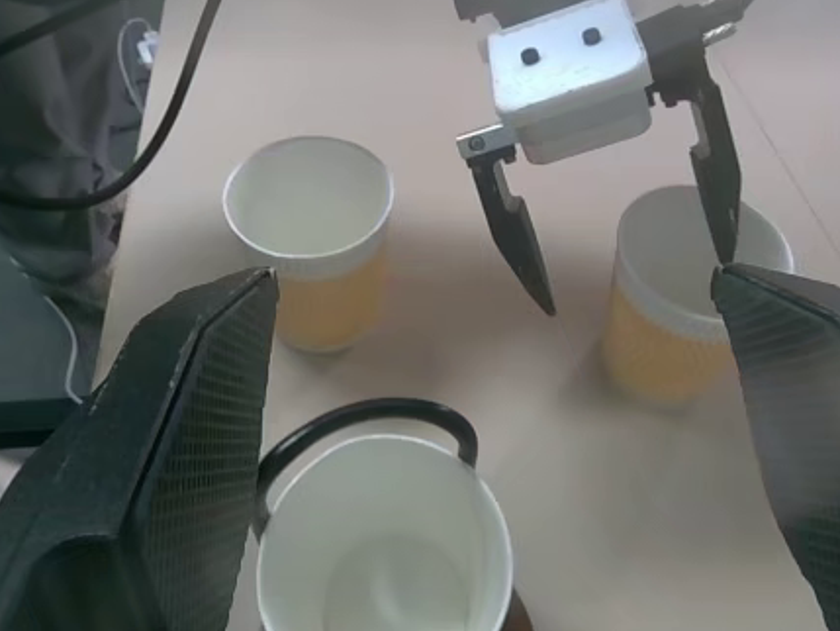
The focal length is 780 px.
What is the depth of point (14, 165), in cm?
105.6
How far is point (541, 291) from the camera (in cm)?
33.1
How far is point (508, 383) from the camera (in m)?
0.362
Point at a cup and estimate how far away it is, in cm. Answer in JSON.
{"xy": [308, 200], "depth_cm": 36.6}
